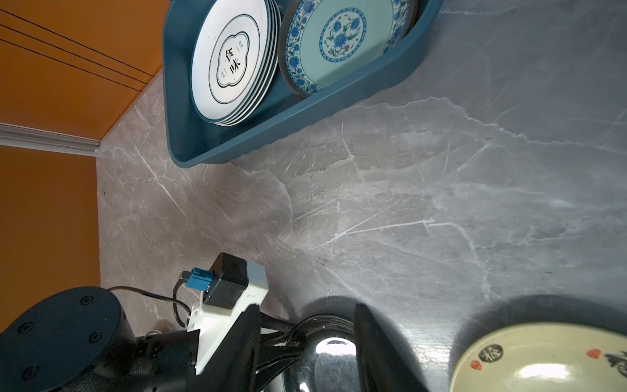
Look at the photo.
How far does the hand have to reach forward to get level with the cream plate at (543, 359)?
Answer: About 2.4 cm.
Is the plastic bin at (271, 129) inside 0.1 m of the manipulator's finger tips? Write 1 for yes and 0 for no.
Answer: 0
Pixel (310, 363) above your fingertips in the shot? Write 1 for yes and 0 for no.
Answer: 0.
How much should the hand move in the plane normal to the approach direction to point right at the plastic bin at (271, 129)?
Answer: The sideways and vertical offset from the gripper's axis to the plastic bin at (271, 129) is 3.2 cm left and 3.9 cm up.
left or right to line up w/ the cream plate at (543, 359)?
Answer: My answer: right.
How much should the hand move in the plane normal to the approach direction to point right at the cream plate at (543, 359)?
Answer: The gripper should go 16.7 cm right and 8.1 cm down.
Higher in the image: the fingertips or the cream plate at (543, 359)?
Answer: In the image, the fingertips appear higher than the cream plate at (543, 359).
